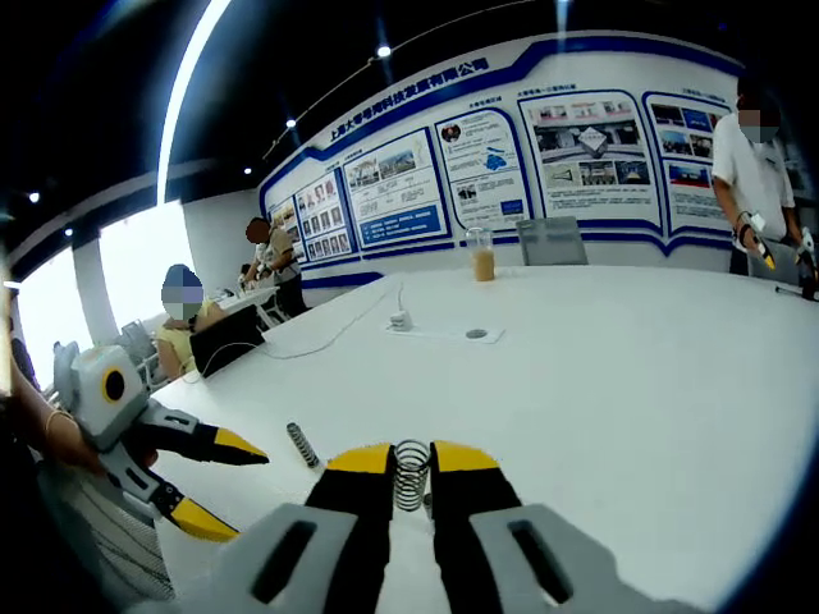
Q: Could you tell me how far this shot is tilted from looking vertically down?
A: 73°
